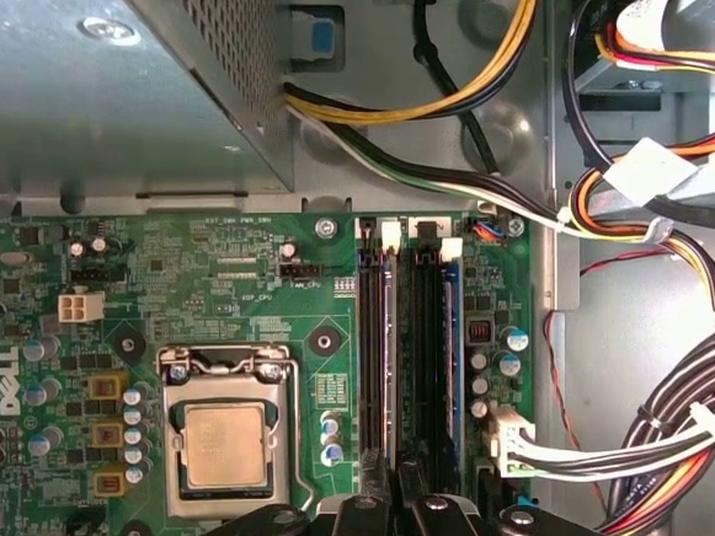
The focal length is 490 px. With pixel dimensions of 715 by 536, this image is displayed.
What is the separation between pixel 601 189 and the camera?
0.16m

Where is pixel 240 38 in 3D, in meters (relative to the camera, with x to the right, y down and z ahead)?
(-0.025, -0.049, 0.105)

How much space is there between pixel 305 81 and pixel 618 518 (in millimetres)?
188

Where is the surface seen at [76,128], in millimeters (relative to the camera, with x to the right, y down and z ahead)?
(-58, -29, 101)

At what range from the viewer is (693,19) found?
0.440 feet

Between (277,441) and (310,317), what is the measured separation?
0.160 ft

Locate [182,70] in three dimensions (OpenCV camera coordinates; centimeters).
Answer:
(-2.5, -2.9, 7.1)

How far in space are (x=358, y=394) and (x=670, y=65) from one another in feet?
0.47

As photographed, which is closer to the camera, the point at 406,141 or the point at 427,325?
the point at 427,325

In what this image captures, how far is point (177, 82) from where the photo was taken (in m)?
0.07

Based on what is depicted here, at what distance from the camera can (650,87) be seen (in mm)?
188

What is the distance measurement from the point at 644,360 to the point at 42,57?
0.752 feet

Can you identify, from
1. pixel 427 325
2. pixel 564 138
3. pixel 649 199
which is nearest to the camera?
pixel 649 199

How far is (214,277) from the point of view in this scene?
0.19 metres

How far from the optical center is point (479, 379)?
178mm

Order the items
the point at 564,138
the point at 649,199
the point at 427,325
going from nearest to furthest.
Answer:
the point at 649,199
the point at 427,325
the point at 564,138

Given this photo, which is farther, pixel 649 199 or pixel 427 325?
pixel 427 325

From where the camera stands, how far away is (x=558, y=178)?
19.6 cm

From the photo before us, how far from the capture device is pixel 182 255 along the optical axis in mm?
188

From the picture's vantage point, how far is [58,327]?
0.18 meters

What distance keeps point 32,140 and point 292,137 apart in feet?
0.32

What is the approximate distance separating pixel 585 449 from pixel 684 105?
15.0cm
